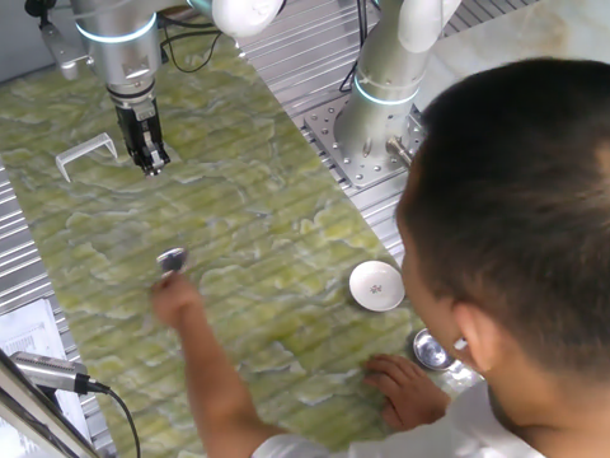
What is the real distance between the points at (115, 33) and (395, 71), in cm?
54.2
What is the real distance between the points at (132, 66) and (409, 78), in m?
0.540
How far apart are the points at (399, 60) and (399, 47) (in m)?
0.029
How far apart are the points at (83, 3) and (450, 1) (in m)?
0.580
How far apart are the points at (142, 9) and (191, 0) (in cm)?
6.1
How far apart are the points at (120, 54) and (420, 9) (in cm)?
47.8
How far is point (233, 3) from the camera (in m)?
0.646
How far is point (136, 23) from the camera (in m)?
0.712
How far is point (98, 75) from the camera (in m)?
0.779
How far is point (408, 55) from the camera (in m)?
1.009
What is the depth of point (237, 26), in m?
0.672
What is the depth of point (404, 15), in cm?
92.4
